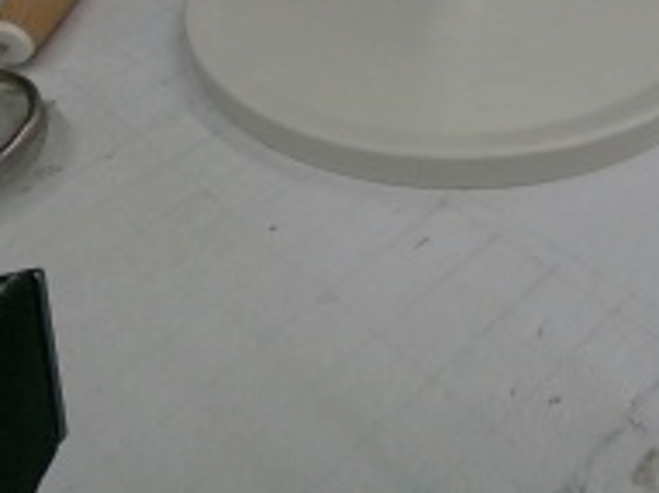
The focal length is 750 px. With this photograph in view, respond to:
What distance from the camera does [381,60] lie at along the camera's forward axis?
25.7 centimetres

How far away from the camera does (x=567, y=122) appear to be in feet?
0.745

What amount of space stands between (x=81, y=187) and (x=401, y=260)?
0.109 metres

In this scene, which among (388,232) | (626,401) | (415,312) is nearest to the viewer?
(626,401)

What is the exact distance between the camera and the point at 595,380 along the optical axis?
0.180 metres

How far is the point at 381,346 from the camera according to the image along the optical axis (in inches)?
7.58

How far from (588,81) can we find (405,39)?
0.210ft

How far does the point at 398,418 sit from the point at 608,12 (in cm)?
17.1

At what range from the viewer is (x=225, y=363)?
7.62 inches

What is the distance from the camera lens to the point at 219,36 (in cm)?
27.7

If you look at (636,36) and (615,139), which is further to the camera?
(636,36)

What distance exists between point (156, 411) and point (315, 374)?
0.041 m

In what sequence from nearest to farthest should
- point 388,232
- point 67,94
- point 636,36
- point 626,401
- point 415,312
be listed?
point 626,401
point 415,312
point 388,232
point 636,36
point 67,94

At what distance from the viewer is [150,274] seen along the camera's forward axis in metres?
0.216

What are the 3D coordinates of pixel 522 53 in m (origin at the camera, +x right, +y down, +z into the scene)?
(0.065, -0.065, 0.252)

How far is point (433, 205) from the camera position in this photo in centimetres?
22.4

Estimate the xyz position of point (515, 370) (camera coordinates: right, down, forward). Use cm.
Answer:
(4.6, 3.1, 18.4)

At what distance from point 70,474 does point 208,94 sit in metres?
0.145

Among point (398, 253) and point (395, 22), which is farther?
point (395, 22)

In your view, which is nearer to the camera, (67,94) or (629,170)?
(629,170)

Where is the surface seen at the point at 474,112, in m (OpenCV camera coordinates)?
(0.045, -0.042, 0.235)

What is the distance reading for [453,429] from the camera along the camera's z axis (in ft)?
0.575

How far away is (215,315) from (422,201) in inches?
2.77
